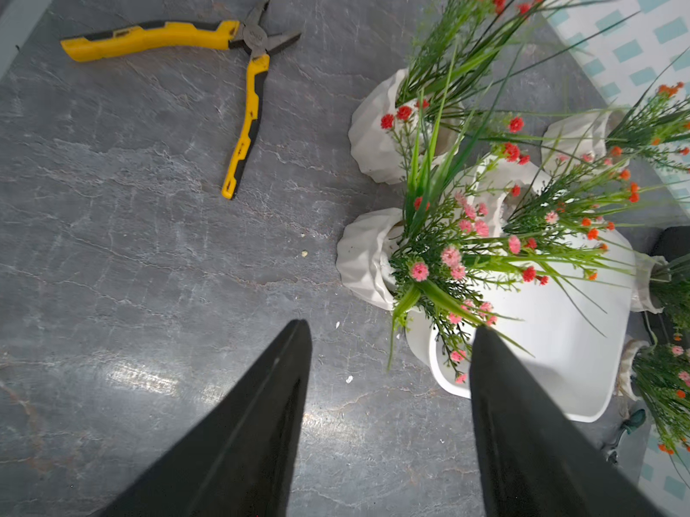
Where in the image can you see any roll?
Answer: not in the image
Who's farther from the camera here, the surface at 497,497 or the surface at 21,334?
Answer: the surface at 21,334
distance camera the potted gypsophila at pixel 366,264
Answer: 10.6in
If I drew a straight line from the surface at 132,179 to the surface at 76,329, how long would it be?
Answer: 4.6in
